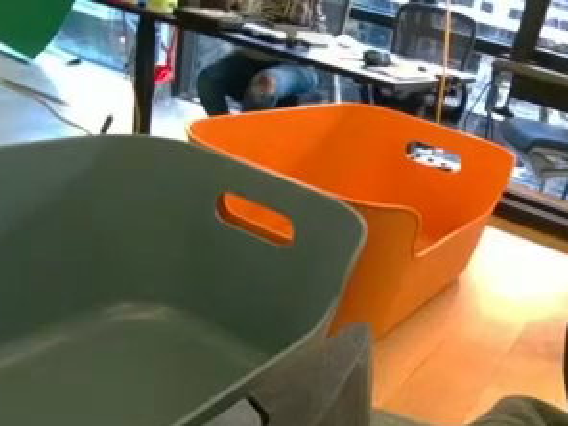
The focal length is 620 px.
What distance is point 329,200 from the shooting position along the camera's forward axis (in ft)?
1.183

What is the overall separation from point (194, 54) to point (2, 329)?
11.898 feet

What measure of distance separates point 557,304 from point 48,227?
1.393 feet

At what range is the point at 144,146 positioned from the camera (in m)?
0.419

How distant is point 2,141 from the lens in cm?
348.6

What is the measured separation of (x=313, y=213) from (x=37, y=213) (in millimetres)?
156

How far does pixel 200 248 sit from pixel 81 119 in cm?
373.4

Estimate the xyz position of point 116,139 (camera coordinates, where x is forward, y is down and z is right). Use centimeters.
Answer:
(41.2, -4.5, -10.0)

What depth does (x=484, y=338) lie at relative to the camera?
471 mm

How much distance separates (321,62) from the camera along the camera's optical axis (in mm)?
2179

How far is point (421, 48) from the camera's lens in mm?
3122

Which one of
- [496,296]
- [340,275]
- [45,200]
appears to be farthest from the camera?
[496,296]

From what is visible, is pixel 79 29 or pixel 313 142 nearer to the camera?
pixel 313 142

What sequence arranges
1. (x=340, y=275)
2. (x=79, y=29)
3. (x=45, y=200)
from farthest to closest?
1. (x=79, y=29)
2. (x=45, y=200)
3. (x=340, y=275)

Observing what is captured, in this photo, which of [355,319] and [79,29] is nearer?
[355,319]

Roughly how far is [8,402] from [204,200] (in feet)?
0.507

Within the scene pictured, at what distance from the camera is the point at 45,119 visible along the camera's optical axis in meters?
3.906

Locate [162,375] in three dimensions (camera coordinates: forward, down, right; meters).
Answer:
(0.383, 0.096, -0.070)

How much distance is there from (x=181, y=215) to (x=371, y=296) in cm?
13.4

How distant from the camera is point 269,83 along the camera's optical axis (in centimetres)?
323.0

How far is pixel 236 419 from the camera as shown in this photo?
7.2 cm

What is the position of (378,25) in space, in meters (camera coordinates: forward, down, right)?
(3.551, -1.064, 0.550)

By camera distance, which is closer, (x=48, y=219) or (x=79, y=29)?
(x=48, y=219)
